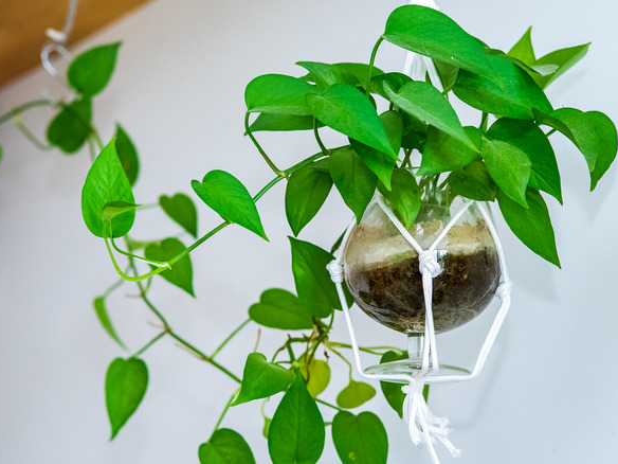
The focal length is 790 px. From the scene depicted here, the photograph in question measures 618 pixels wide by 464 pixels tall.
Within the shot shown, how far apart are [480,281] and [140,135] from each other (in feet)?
3.04

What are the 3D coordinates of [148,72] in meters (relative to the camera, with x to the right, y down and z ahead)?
(-0.29, -0.29, 1.44)

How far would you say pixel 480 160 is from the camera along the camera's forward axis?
2.15 ft

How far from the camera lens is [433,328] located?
64 cm

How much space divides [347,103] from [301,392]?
0.27m

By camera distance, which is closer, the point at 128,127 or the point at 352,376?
the point at 352,376

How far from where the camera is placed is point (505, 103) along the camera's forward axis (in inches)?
24.6

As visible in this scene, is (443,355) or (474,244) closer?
(474,244)

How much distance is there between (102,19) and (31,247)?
483mm

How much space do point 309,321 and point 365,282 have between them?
0.19 metres

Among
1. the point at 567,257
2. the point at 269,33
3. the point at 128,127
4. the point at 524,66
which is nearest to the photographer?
the point at 524,66

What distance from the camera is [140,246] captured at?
3.75 ft

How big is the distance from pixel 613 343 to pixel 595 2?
14.7 inches

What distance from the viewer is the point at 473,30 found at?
993mm

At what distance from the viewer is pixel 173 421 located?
1274 millimetres

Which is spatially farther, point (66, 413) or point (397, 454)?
point (66, 413)

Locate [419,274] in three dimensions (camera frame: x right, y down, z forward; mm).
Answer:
(88, 34, 631)

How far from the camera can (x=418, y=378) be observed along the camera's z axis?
0.65 m

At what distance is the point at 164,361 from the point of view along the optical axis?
1.31 meters

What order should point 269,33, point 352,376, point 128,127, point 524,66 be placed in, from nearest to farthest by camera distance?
1. point 524,66
2. point 352,376
3. point 269,33
4. point 128,127

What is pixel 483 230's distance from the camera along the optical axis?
0.67 m

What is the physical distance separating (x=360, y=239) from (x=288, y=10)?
647 mm

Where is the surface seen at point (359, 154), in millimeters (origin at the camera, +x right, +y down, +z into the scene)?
(38, -59, 601)
